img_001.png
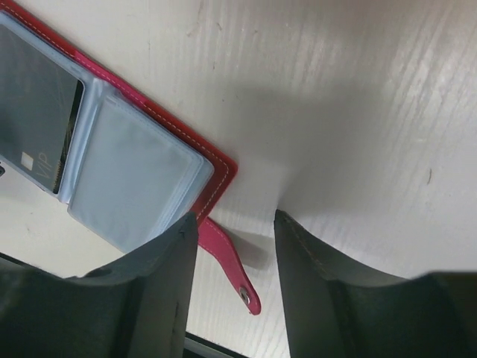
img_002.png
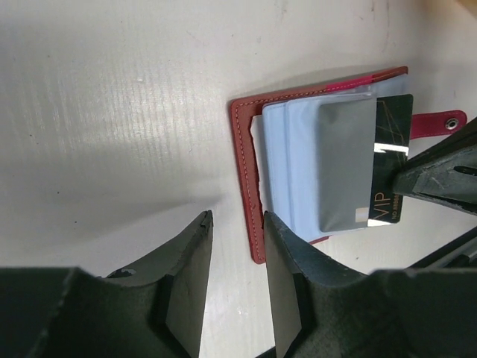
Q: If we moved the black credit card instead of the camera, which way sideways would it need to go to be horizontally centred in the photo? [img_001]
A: right
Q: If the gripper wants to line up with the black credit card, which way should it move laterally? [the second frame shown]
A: right
